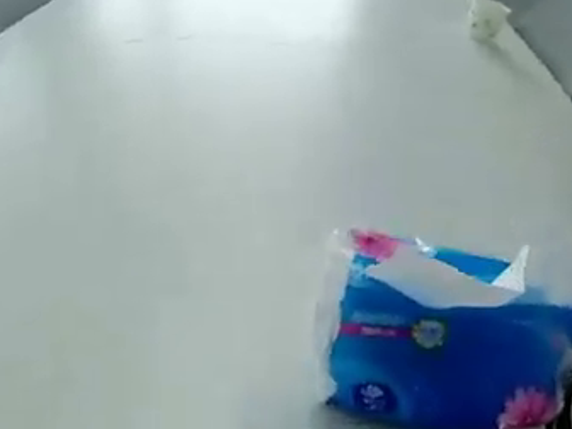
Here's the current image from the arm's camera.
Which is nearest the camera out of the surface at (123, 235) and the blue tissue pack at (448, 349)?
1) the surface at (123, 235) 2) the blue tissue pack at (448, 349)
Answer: 2)
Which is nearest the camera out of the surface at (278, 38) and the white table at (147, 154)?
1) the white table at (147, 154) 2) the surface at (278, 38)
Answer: 1)
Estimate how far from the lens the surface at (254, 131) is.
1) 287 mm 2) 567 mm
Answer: 1)
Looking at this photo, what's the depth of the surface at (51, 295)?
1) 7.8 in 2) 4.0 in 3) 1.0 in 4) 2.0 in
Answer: 1)
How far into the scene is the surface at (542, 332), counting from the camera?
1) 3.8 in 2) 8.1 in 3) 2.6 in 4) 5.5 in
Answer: 4)
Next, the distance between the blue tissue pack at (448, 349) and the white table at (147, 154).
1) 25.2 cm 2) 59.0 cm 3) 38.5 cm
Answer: 1)
